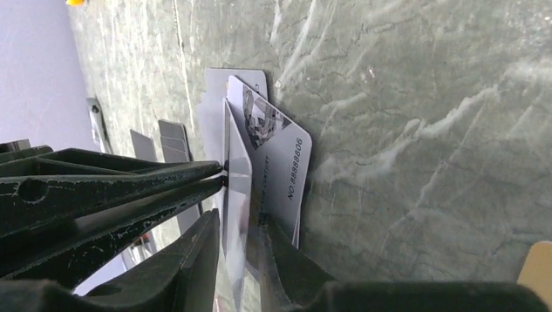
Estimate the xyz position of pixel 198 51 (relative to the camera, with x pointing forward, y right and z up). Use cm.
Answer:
(18.2, -3.8, 5.0)

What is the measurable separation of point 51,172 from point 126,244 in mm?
47

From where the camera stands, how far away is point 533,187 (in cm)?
7.0

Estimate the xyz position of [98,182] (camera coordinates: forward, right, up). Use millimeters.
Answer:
(138, -67, -10)

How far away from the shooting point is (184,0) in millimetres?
181

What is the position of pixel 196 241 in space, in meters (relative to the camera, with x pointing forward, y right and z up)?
(0.105, -0.023, -0.024)

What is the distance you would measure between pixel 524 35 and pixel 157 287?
3.13 inches

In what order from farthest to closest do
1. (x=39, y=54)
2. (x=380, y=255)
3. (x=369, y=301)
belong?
(x=39, y=54)
(x=380, y=255)
(x=369, y=301)

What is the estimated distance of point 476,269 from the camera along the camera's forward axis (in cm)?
8.3

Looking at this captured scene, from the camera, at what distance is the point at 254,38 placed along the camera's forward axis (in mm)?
137

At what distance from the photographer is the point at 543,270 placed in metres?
0.070

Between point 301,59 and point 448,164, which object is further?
point 301,59

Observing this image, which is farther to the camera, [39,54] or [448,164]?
[39,54]

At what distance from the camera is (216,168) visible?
174 millimetres

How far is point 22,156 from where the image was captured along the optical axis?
15.7cm

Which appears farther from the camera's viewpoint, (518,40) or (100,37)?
(100,37)

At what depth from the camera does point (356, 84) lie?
10.0 centimetres

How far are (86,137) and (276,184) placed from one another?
635mm

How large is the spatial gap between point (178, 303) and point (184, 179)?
0.102m

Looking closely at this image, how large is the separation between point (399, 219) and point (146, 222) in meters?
0.101

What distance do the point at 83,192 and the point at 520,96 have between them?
5.23 inches

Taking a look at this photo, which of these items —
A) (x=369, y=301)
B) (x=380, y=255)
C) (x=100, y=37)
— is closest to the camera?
(x=369, y=301)

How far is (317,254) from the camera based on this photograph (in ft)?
0.441
